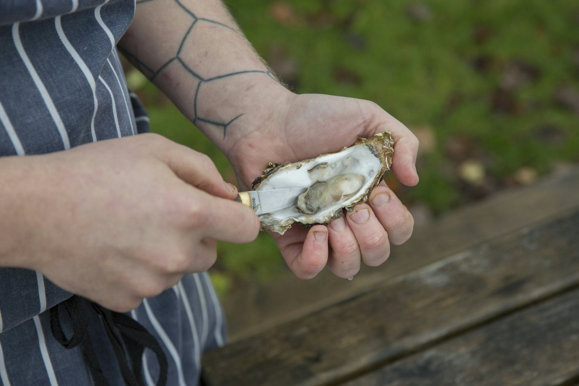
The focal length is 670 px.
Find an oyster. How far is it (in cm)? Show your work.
Position in the image: (326, 182)
Edges: (259, 216), (392, 151)
Apparent span = sqrt((392 - 259)^2 + (216 - 151)^2) = 148 px
Real span: about 10.8 cm
Depth = focal length * real span / apparent span = 670 * 10.8 / 148 = 48.9 cm
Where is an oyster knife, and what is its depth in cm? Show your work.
Position in the image: (269, 199)
Edges: (235, 200), (305, 190)
Apparent span = sqrt((305 - 235)^2 + (200 - 190)^2) = 71 px
Real span: about 4.7 cm
Depth = focal length * real span / apparent span = 670 * 4.7 / 71 = 44.4 cm
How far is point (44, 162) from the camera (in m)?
0.324
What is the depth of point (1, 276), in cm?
35.7
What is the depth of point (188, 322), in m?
0.475
